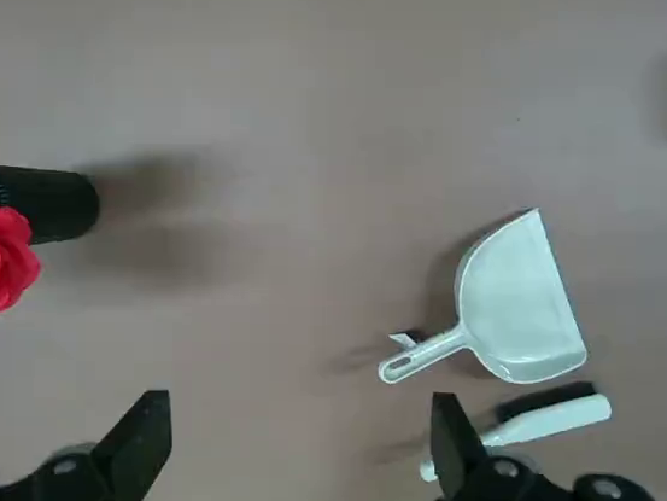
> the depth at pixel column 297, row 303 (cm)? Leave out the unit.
67.7
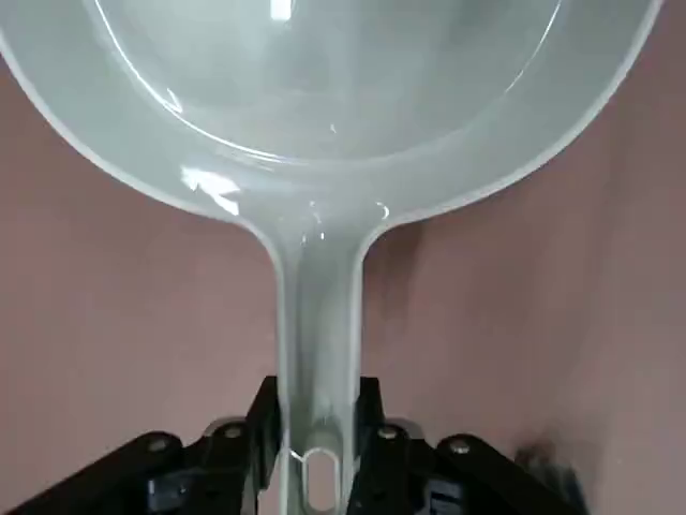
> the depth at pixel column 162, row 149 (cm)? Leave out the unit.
15.5
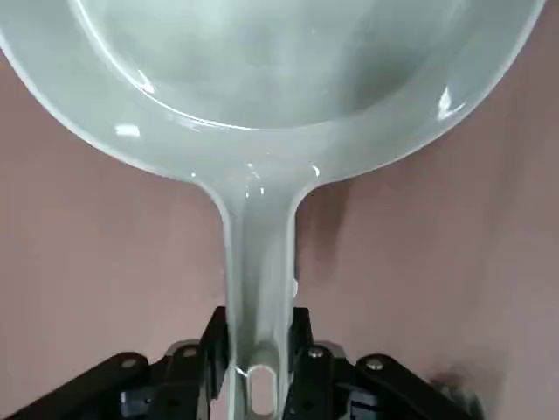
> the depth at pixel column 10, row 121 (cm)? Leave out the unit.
19.9
